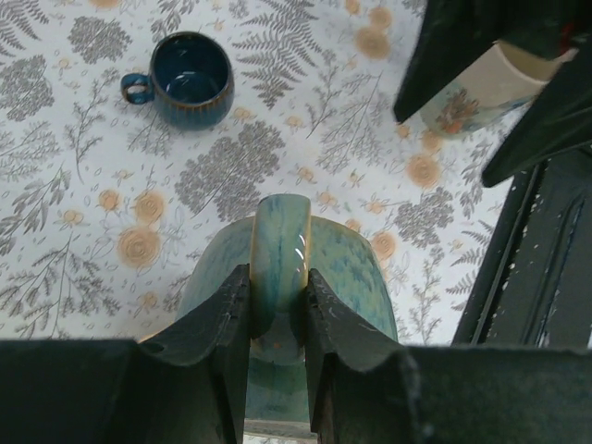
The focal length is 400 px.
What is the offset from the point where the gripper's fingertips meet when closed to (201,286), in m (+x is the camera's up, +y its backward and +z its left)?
(-0.009, -0.032, 0.036)

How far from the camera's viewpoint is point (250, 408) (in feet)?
0.45

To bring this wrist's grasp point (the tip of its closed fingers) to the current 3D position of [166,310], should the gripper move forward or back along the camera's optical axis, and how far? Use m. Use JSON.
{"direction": "forward", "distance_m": 0.226}

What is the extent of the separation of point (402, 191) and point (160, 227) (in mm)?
269

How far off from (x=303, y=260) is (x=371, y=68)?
0.42 m

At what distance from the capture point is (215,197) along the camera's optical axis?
41.0 centimetres

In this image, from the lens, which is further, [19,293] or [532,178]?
[532,178]

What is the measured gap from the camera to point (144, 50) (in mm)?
428

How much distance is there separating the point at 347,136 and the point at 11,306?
0.38 meters

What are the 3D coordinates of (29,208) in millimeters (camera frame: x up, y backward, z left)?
(13, -367, 254)

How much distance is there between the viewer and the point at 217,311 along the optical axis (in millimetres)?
98

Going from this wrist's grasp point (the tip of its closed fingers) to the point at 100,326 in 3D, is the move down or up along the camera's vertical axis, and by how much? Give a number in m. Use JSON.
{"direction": "down", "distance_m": 0.077}

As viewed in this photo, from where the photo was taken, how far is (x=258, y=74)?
0.45 metres

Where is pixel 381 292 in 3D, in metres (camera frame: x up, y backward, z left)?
(-0.030, -0.170, -0.036)

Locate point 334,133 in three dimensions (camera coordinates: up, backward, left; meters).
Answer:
(0.101, -0.457, -0.043)

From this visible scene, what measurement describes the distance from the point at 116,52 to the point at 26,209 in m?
0.19

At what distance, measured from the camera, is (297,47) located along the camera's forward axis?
47.1cm

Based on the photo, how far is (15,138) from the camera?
378mm

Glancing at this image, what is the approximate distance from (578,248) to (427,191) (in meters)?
0.21

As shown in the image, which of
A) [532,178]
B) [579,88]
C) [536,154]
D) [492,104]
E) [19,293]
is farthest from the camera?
[532,178]

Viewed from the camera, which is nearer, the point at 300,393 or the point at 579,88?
the point at 300,393

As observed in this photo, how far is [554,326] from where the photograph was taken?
0.46m

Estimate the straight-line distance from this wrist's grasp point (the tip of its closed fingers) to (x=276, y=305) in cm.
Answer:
2.5

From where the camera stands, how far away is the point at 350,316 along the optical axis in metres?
0.10

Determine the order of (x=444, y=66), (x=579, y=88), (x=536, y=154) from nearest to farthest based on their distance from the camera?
(x=579, y=88) → (x=536, y=154) → (x=444, y=66)

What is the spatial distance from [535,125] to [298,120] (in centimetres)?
30.1

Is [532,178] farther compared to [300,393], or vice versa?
[532,178]
